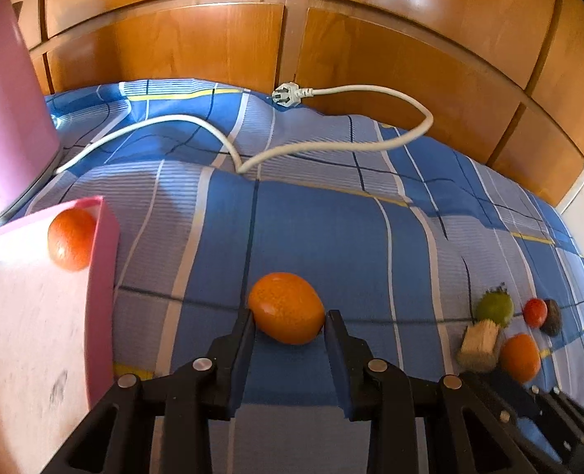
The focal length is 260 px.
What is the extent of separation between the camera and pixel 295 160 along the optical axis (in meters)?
0.221

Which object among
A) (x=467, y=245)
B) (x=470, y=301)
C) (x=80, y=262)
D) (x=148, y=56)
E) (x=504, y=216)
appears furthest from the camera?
(x=504, y=216)

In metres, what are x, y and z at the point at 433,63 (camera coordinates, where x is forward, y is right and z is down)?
(0.239, 0.187, -0.233)

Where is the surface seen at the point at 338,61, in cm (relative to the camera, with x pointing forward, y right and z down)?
(25.5, 5.7, -21.7)

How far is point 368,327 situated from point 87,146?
32.2 cm

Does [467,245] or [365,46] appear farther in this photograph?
[365,46]

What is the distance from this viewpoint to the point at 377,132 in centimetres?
27.7

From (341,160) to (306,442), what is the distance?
0.229 m

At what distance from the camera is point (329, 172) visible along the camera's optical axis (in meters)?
0.222

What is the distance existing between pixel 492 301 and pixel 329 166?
181 millimetres

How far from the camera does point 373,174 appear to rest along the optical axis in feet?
0.761

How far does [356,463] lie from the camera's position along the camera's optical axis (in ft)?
0.285

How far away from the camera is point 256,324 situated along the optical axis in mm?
115

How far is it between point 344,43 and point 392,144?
190 mm

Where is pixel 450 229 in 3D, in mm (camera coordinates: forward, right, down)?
(203, 147, -9)

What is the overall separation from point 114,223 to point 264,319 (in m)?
0.115

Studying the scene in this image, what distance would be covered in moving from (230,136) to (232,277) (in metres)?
0.160

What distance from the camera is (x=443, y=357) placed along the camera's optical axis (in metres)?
0.132

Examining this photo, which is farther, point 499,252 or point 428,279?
point 499,252

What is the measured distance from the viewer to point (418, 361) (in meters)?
0.129

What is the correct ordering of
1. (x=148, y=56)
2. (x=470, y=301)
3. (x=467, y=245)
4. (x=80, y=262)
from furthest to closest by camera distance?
(x=148, y=56) > (x=467, y=245) > (x=470, y=301) > (x=80, y=262)

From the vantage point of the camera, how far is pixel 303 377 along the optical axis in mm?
116

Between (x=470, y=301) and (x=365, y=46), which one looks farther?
(x=365, y=46)
